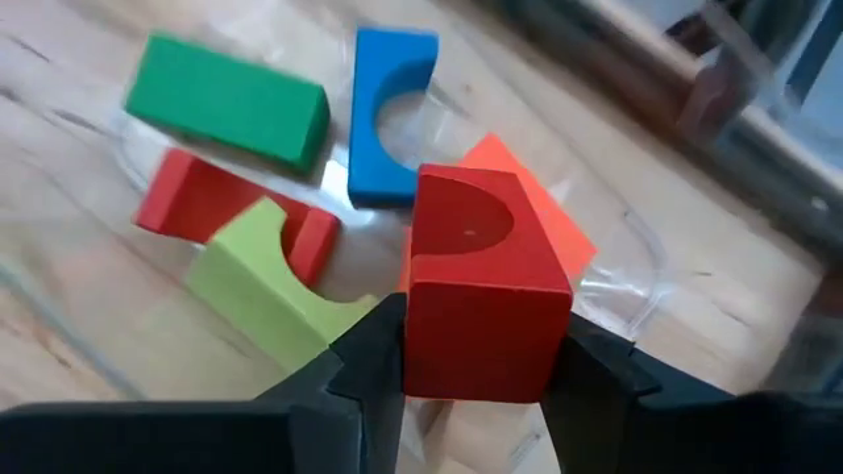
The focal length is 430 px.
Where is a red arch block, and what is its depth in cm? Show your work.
Pixel: (481, 285)
Endpoints: (407, 280), (571, 288)
Span in the image = √((571 - 407)² + (288 - 280)²) = 164 px
Actual span ≈ 3.0 cm
Depth = focal length × actual span / span in the image = 430 × 3.0 / 164 = 7.9 cm
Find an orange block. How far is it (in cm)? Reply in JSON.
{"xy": [553, 216], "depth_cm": 16.1}
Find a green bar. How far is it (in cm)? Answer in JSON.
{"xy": [232, 98], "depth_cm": 15.0}
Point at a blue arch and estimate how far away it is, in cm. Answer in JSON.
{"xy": [366, 116], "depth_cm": 15.3}
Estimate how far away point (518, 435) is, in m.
0.183
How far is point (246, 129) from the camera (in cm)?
14.9
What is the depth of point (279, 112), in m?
0.151
